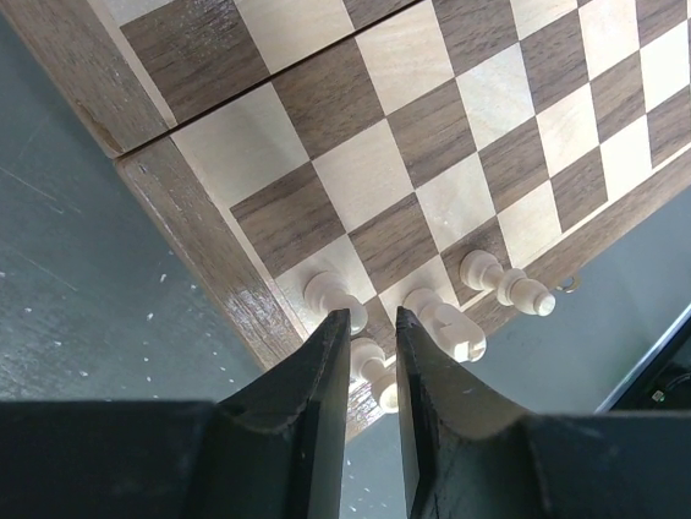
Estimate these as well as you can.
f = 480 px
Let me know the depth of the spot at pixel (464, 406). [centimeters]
About 7.4 cm.
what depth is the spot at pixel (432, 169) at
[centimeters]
About 17.8 cm.
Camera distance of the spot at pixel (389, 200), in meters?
About 0.175 m.
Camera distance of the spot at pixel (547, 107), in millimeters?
About 190 mm.
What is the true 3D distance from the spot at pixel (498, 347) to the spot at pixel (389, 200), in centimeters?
About 13.2 cm.
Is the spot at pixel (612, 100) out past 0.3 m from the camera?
No.
